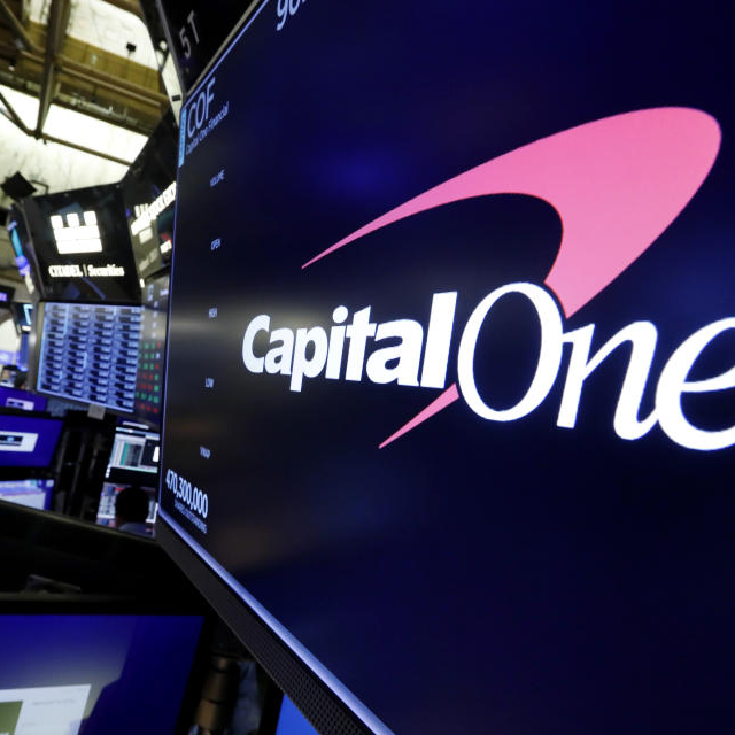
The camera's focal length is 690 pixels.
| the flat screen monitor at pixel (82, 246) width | 0.89 meters |
